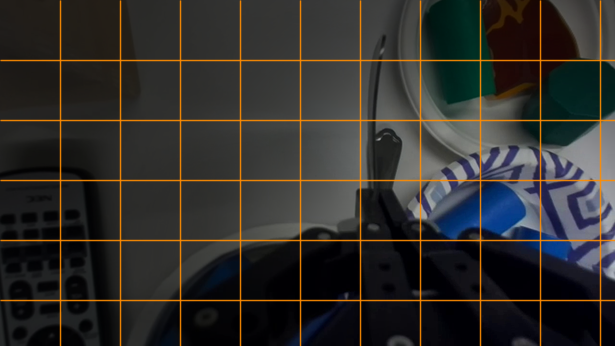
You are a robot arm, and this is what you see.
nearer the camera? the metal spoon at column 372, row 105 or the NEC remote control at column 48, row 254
Should be the NEC remote control.
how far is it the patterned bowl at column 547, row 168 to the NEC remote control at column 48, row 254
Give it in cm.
They're about 28.1 cm apart.
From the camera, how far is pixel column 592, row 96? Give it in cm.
The depth is 19.5 cm.
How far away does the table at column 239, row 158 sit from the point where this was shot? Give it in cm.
21.8 cm from the camera.
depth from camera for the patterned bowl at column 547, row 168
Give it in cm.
I'd estimate 21.0 cm.
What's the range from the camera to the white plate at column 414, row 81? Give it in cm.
21.8 cm.
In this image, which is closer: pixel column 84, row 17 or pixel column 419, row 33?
Pretty sure it's pixel column 84, row 17.
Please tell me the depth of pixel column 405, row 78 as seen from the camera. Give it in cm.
Its depth is about 21.9 cm.
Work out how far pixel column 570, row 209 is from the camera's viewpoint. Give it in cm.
Roughly 22.7 cm.
